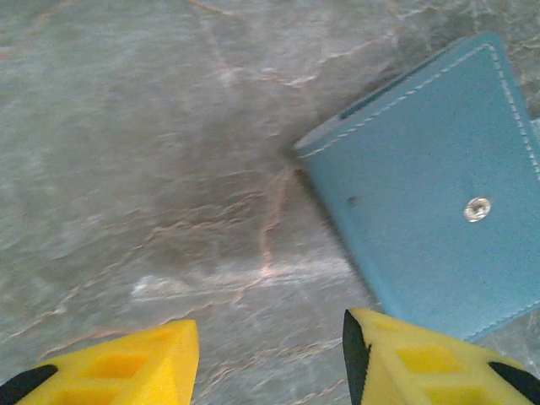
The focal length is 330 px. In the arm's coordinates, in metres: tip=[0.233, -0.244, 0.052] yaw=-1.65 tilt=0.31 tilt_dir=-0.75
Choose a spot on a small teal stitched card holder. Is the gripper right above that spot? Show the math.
Small teal stitched card holder: at (424, 172)
Where the gripper would land: (250, 267)
Gap right in the image ~ 0.056 m
Gap up in the image ~ 0.039 m
Image right, in the arm's axes = (cos(yaw), sin(yaw)) = (cos(-1.65), sin(-1.65)) = (-0.079, -0.997)
Image up, in the arm's axes = (-sin(yaw), cos(yaw)) = (0.997, -0.079)
Move = gap right * image right + gap up * image up = 0.056 * (-0.079, -0.997) + 0.039 * (0.997, -0.079) = (0.034, -0.059) m
Target = tip + move = (0.233, -0.244) + (0.034, -0.059) = (0.267, -0.303) m
Length of the move = sqrt(0.034**2 + (-0.059)**2) = 0.068 m
Lined up (within 0.02 m)? 0.068 >= 0.02, so no
